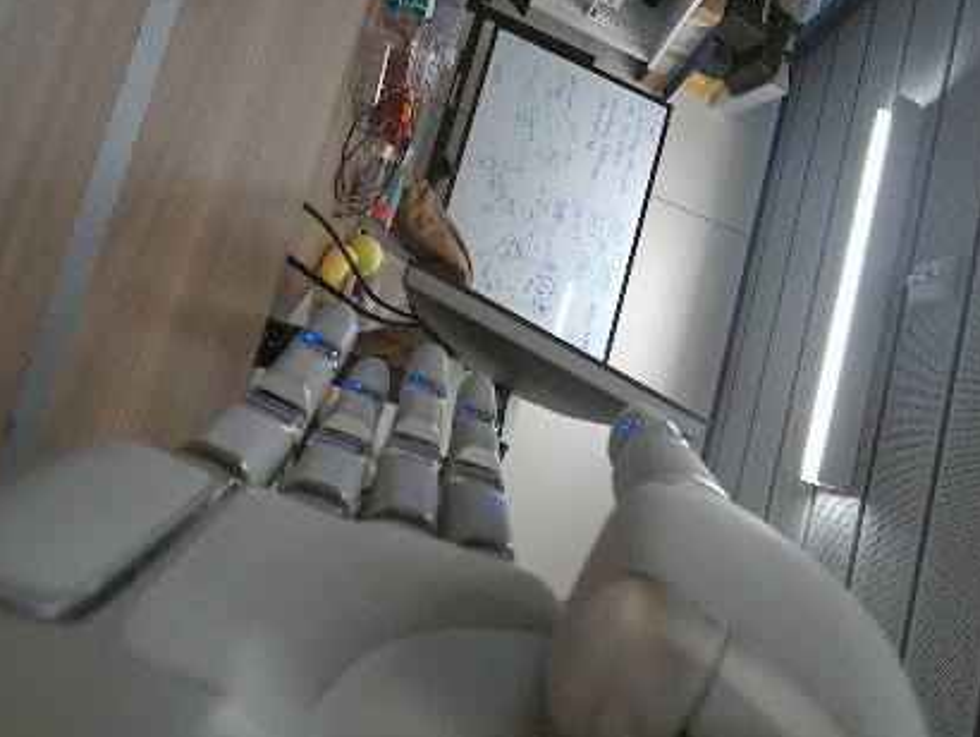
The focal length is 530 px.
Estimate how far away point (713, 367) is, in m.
2.53
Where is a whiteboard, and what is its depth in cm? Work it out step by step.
Location: (565, 137)
Edges: (460, 169), (642, 219)
Size in pixels = sqrt((642 - 460)^2 + (219 - 169)^2) = 189 px
True size: about 73.8 cm
Depth = focal length * true size / size in pixels = 530 * 73.8 / 189 = 207.0 cm
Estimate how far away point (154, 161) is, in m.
0.22
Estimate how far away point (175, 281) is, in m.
0.27
